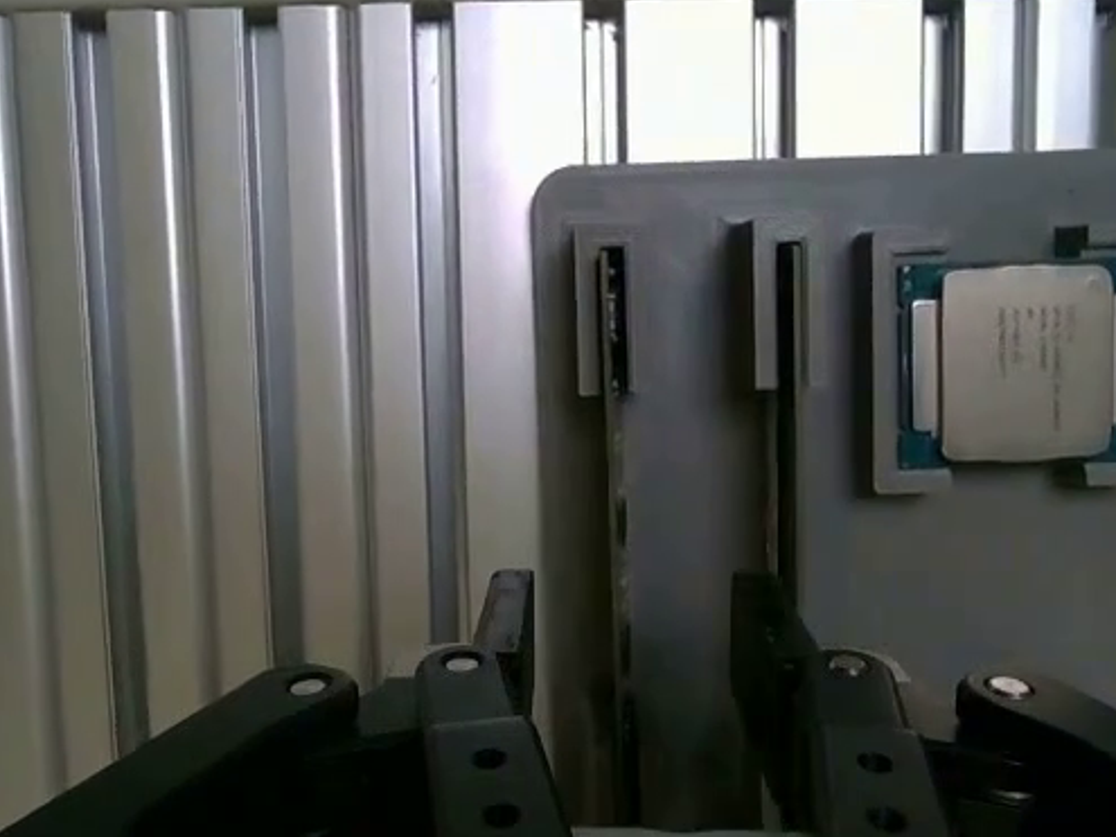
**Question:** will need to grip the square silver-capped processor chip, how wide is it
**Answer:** 3.7 centimetres

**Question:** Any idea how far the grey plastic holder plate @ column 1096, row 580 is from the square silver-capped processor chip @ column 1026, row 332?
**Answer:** 6.7 centimetres

